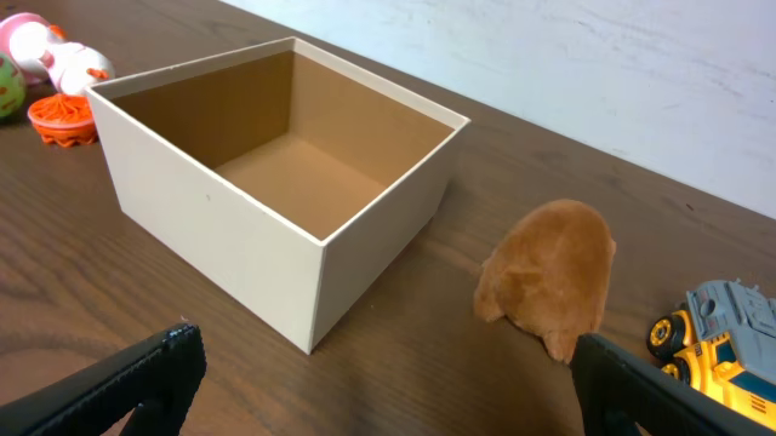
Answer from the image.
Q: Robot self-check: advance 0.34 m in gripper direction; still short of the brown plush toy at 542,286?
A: Nope.
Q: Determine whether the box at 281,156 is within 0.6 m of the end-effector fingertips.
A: Yep.
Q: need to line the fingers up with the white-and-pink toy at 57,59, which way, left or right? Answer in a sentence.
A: The side of the gripper that the white-and-pink toy at 57,59 is on is the left.
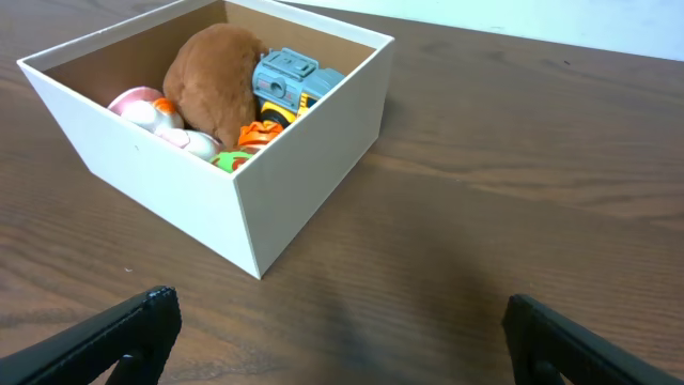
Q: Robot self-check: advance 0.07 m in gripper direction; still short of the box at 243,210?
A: Yep.
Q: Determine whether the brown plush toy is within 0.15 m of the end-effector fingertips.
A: Nope.
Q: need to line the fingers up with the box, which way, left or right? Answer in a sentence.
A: The side of the gripper that the box is on is the left.
